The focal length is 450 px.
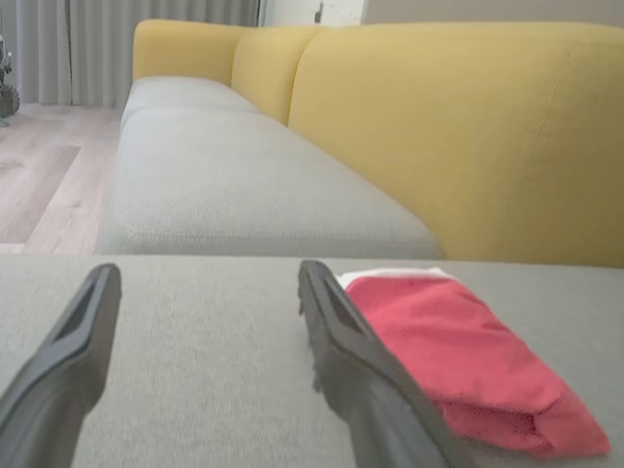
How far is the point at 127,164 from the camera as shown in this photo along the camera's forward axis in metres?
0.89

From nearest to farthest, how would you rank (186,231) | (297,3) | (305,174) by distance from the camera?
(186,231) → (305,174) → (297,3)

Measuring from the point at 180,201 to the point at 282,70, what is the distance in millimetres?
1206

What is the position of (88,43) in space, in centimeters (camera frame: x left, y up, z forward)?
(165.1, 144.5, 311.9)

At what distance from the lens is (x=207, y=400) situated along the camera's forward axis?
0.958ft

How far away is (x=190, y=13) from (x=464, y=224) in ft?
10.50

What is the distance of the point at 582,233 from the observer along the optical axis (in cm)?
80.7

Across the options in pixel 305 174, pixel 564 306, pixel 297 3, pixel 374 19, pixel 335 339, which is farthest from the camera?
pixel 297 3

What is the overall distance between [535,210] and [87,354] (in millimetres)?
789

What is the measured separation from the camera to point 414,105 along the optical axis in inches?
38.12

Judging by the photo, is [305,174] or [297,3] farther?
[297,3]

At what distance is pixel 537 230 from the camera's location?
0.78 meters

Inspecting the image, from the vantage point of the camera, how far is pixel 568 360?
424mm

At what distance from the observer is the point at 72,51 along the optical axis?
309.9 centimetres

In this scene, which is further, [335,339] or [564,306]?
[564,306]

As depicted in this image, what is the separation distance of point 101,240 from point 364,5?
5.295 feet

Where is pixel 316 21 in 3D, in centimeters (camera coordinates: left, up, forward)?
(-1.7, 106.0, 232.4)

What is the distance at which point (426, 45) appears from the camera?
0.99m

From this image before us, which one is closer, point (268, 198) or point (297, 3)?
point (268, 198)

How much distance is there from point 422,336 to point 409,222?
1.729 ft

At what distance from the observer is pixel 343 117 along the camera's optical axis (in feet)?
4.17

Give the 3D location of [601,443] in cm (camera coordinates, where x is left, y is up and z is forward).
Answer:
(-18.1, -13.3, 32.5)

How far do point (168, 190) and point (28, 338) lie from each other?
455mm
